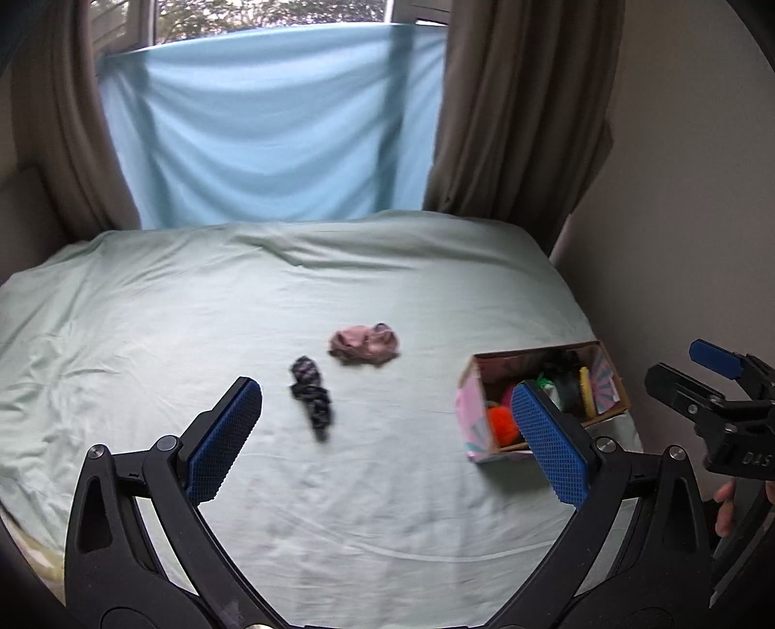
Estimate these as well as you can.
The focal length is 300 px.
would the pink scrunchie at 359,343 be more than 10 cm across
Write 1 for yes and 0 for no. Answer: 0
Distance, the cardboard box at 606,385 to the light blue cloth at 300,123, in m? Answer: Around 1.105 m.
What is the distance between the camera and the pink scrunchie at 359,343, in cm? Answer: Around 55.9 cm.
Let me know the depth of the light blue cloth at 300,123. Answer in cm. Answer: Around 82.3 cm.
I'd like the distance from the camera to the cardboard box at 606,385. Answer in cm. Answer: Around 47.0 cm.
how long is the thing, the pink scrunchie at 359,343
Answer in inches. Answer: Around 5.2 in.
